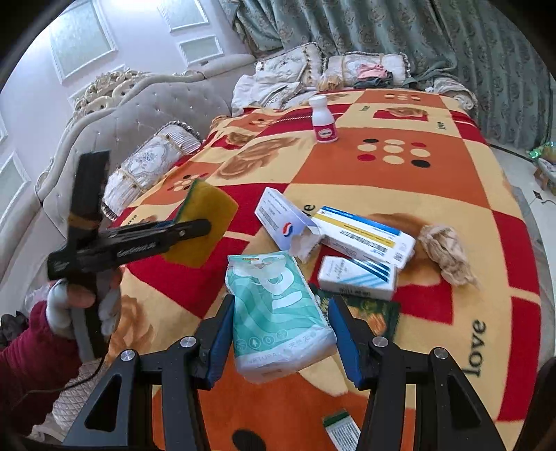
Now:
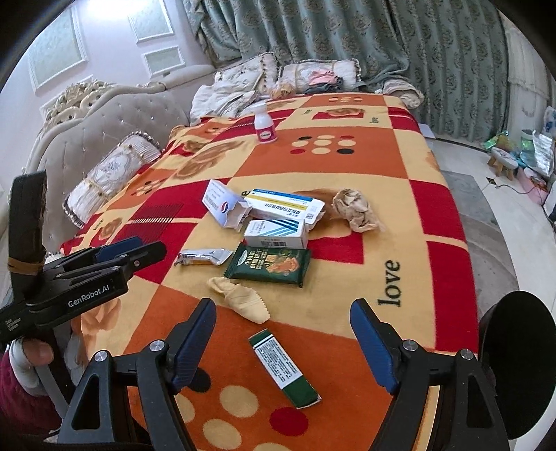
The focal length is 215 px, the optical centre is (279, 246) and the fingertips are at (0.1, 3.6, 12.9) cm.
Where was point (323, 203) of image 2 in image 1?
[413, 240]
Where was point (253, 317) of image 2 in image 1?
[328, 388]
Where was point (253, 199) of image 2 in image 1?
[324, 222]
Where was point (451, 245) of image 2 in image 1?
[530, 301]
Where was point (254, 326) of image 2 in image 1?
[330, 401]
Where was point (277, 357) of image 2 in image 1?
[352, 441]
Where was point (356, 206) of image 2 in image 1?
[455, 254]
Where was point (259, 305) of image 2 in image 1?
[336, 375]
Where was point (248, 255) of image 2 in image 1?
[321, 304]
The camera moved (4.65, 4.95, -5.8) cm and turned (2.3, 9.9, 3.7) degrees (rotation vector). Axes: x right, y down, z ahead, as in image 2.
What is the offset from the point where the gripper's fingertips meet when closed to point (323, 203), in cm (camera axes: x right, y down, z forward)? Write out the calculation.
Match in image 1: (413, 240)
Lens distortion: too large to triangulate
Estimated depth ≈ 27.0 cm
Right of the camera ≈ 5.7 cm
Down from the camera ≈ -5.6 cm
Offset = (right, down, depth) − fingertips = (5.7, -5.6, 27.0) − (0.1, 3.6, 12.9) = (5.6, -9.2, 14.1) cm
Would closing now pinch that exact spot? no
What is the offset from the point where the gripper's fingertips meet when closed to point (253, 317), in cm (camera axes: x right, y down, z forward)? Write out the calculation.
Match in image 1: (328, 388)
Lens distortion: too large to triangulate
Estimated depth ≈ 20.1 cm
Right of the camera ≈ -2.6 cm
Down from the camera ≈ 6.9 cm
Offset = (right, down, depth) − fingertips = (-2.6, 6.9, 20.1) − (0.1, 3.6, 12.9) = (-2.7, 3.3, 7.2) cm
Would closing now pinch that exact spot? no
